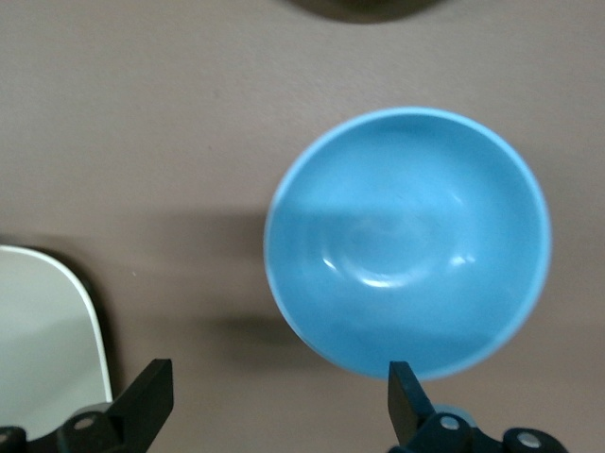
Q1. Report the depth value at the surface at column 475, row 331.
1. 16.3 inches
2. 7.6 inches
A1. 2.

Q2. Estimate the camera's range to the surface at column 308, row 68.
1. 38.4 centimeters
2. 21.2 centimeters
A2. 2.

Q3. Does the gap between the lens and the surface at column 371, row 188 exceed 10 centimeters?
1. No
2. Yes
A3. 2.

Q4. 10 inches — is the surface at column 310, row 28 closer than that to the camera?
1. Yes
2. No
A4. 1.

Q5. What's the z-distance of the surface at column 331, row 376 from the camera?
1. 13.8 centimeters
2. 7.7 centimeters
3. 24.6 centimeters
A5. 3.

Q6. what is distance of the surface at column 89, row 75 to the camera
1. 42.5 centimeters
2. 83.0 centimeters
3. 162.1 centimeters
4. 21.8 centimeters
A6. 4.

